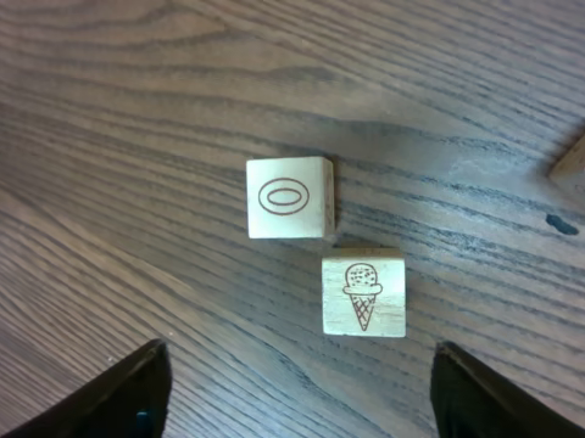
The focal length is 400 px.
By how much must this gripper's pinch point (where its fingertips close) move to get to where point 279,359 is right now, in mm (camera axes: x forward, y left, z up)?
(88, 7, -31)

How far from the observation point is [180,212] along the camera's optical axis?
19.1 cm

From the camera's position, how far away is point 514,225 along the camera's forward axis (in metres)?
0.159

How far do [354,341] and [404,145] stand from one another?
0.089 meters

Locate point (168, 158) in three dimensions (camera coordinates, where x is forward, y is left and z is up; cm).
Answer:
(19.2, 6.0, 2.9)

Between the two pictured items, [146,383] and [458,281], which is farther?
[458,281]

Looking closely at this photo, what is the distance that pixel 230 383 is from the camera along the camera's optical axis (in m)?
0.189

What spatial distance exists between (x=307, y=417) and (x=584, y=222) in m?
0.144

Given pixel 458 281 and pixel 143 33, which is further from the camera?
pixel 143 33

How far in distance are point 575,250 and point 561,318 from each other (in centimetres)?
2.8

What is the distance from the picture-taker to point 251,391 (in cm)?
18.7

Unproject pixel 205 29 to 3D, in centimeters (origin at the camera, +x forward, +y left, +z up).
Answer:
(18.6, 4.1, 8.9)

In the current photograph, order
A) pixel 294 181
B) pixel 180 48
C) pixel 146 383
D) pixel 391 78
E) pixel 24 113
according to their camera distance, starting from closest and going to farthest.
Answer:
1. pixel 146 383
2. pixel 294 181
3. pixel 391 78
4. pixel 180 48
5. pixel 24 113

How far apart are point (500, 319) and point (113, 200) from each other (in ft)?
0.613

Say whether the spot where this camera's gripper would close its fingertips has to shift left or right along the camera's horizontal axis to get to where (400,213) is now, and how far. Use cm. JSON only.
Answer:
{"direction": "right", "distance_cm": 4.5}

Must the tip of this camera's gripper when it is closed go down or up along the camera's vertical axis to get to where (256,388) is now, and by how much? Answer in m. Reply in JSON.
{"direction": "down", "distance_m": 0.046}

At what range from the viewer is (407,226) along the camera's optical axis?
0.552 feet

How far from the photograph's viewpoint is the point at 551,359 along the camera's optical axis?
15.8cm

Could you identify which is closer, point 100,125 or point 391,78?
point 391,78

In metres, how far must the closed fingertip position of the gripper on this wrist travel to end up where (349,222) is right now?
0.089

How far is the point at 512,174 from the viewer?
0.519 ft

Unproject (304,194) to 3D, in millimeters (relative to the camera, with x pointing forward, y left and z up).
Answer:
(147, -4, 9)

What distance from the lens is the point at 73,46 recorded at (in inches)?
7.94

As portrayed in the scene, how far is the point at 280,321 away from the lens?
7.18 inches

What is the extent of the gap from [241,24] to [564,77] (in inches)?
5.45

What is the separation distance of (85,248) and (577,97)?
9.17 inches

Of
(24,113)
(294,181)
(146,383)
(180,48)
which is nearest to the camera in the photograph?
(146,383)
